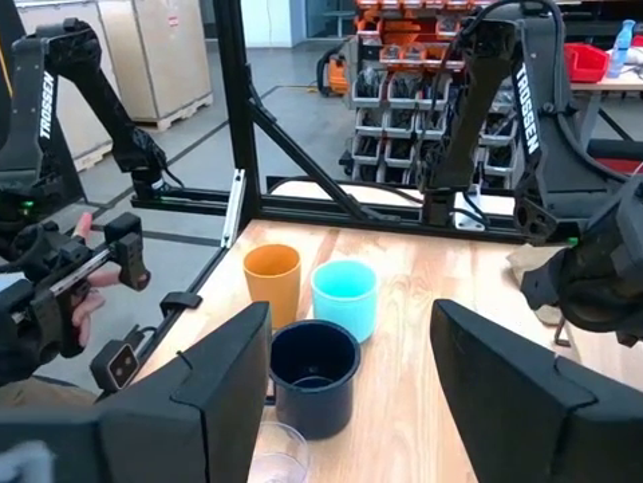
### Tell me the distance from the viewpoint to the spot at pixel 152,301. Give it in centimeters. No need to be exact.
About 199 cm from the camera.

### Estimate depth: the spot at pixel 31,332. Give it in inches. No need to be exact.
I'd say 17 in.

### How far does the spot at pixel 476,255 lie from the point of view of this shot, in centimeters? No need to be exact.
About 74 cm.

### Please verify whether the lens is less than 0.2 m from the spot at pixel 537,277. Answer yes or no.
No

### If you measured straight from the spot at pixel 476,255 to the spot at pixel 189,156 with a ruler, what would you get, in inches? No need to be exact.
My estimate is 123 in.

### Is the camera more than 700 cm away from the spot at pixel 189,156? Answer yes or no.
No

